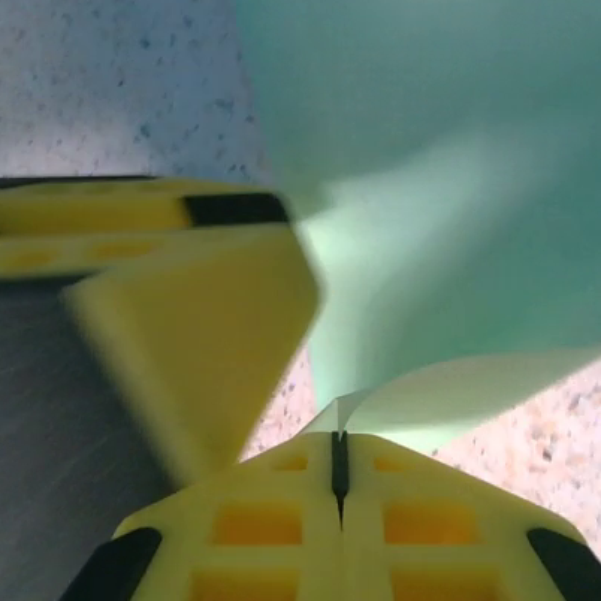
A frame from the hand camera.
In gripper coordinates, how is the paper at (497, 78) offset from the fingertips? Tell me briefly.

26 mm right, 54 mm up and 34 mm forward, gripper frame.

